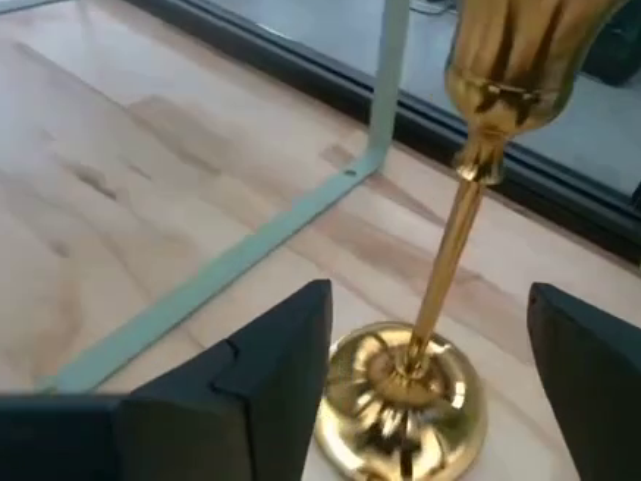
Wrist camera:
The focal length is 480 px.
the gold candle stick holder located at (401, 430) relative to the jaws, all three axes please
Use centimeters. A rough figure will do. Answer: Left by 1 cm / down by 7 cm / forward by 3 cm.
